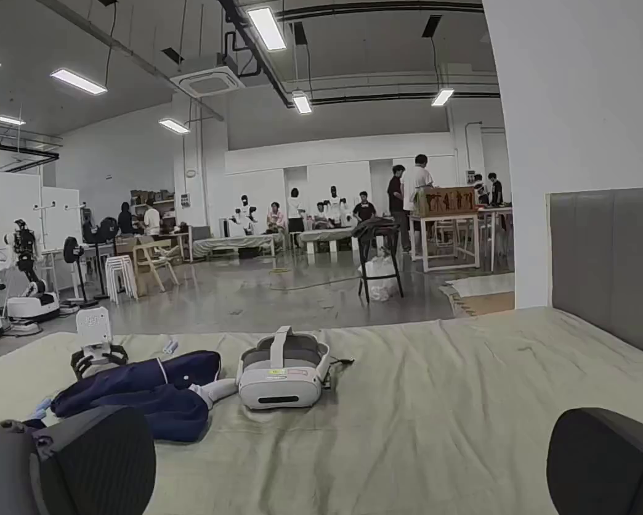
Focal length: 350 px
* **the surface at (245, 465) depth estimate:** 0.47 m
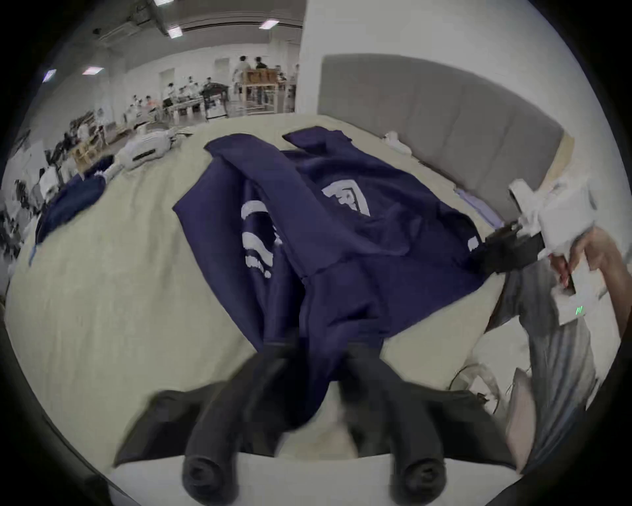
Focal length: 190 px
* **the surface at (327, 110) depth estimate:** 0.84 m
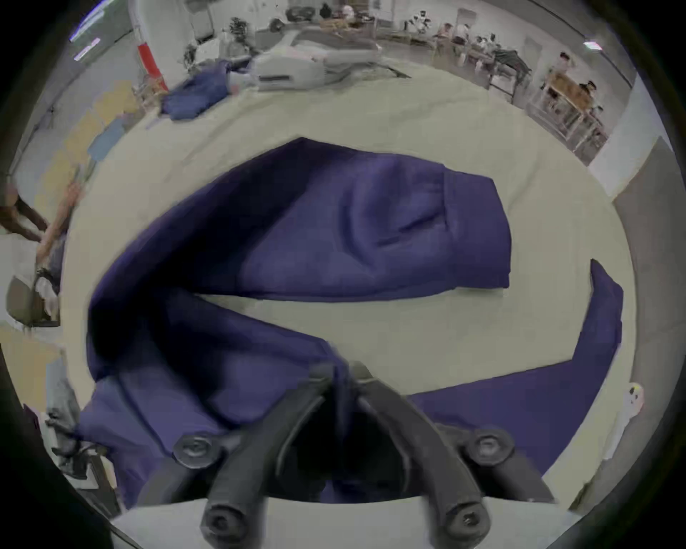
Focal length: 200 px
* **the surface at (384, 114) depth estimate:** 0.23 m
